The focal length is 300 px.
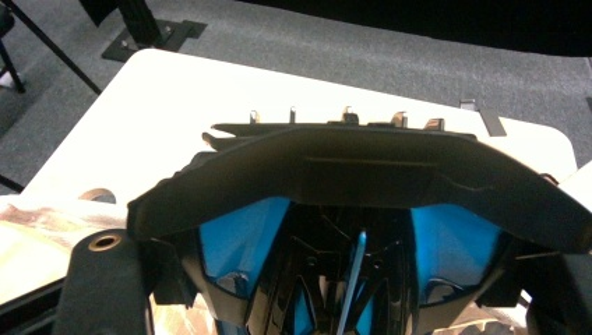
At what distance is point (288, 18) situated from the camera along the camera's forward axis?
1.52 metres

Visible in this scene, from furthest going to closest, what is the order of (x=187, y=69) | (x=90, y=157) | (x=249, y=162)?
(x=187, y=69) → (x=90, y=157) → (x=249, y=162)

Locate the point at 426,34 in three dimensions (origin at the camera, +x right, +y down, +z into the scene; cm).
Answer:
(62.8, -64.5, 145.2)

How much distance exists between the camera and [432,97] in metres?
1.26

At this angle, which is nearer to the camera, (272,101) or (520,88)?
(272,101)

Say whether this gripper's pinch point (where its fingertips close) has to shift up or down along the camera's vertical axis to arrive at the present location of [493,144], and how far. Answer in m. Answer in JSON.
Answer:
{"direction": "up", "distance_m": 0.037}

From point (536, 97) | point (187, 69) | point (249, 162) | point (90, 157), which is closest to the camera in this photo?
point (249, 162)

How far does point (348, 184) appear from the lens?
0.06 m

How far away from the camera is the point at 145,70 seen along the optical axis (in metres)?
0.43

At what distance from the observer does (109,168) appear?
34.8 centimetres

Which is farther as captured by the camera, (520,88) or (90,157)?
(520,88)

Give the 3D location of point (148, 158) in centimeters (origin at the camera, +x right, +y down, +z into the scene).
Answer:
(-17.3, -1.1, 35.4)

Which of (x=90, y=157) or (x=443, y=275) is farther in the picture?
(x=90, y=157)

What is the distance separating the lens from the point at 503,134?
0.38 metres

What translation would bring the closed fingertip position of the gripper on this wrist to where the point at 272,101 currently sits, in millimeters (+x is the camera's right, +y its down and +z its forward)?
(-40, -96, 287)

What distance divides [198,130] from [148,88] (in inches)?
4.23

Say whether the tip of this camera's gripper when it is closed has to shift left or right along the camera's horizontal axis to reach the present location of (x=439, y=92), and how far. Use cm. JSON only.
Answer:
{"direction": "right", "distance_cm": 59.4}

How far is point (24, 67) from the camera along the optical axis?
52.89 inches

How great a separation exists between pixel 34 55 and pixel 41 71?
0.13m

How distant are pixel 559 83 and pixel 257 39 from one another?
1.35 metres

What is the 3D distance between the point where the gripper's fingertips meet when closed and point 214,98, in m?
0.33

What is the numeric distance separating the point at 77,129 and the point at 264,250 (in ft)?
1.35

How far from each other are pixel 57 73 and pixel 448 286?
5.628 feet

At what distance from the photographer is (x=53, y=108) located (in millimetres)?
1220

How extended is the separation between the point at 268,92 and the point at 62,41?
162.1cm

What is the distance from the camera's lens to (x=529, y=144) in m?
0.38

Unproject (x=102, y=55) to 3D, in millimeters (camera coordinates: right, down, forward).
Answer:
(-909, -530, 1412)
